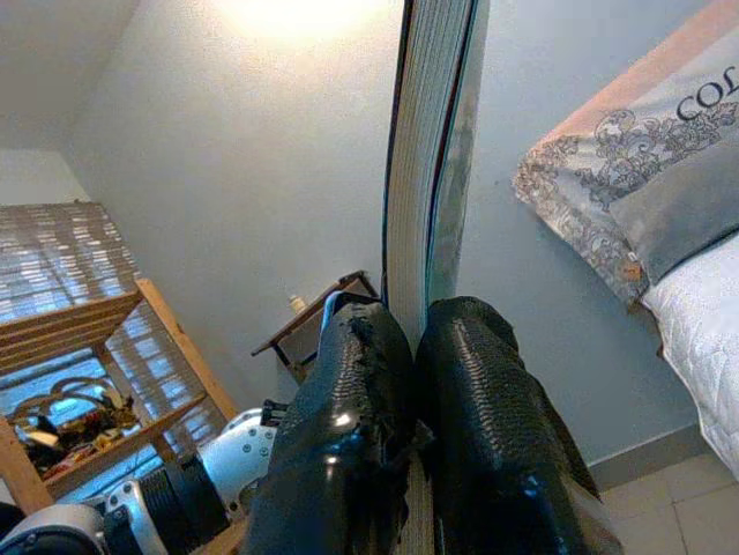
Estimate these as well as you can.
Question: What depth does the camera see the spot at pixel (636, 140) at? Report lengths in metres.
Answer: 1.250 metres

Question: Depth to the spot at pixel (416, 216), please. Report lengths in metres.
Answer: 0.080 metres

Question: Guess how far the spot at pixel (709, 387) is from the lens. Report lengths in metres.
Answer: 0.723 metres

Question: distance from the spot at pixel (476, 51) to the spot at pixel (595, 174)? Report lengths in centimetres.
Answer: 140.0 centimetres

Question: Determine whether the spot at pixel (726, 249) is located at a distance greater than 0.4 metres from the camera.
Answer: Yes

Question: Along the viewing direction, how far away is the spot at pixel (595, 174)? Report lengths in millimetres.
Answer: 1310 millimetres

